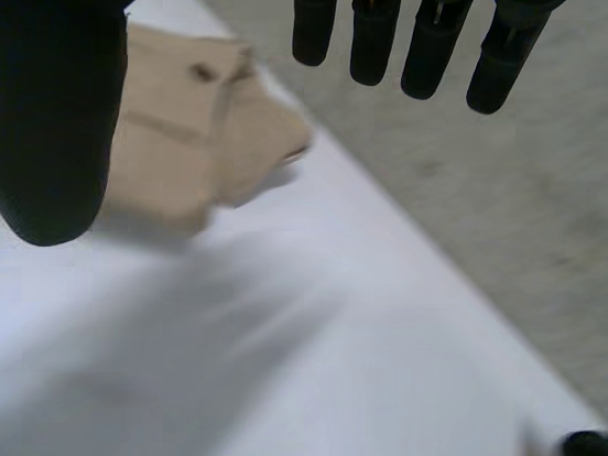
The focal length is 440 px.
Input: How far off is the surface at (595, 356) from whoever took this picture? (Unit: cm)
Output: Around 54.8cm.
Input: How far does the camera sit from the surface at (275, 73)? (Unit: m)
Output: That's 0.683m.
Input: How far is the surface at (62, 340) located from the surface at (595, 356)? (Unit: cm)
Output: About 60.3cm.
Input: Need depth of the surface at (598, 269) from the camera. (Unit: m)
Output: It's roughly 0.529m from the lens.
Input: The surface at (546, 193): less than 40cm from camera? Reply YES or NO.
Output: NO
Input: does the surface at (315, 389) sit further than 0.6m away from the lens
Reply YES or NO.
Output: NO
